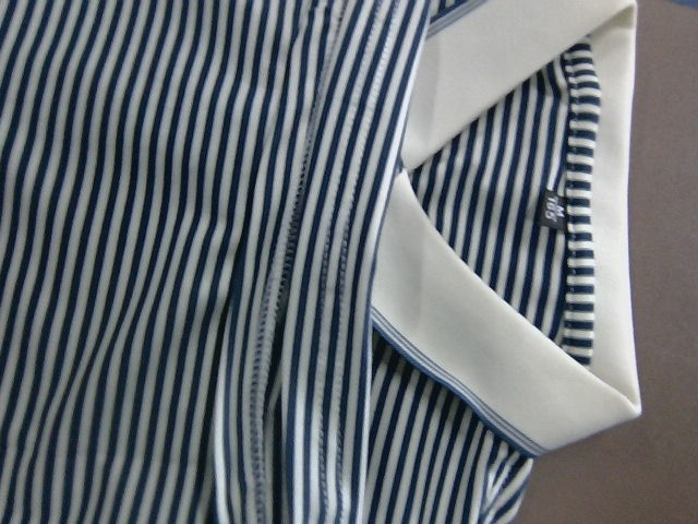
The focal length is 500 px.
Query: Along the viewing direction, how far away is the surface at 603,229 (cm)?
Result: about 19.6 cm
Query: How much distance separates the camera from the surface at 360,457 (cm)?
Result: about 17.5 cm
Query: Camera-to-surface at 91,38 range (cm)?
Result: about 18.6 cm
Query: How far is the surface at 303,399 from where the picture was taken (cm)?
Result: about 17.3 cm
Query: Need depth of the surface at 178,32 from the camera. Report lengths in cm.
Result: about 19.1 cm
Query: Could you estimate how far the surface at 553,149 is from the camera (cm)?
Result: about 19.6 cm
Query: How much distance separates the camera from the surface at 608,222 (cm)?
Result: about 19.7 cm
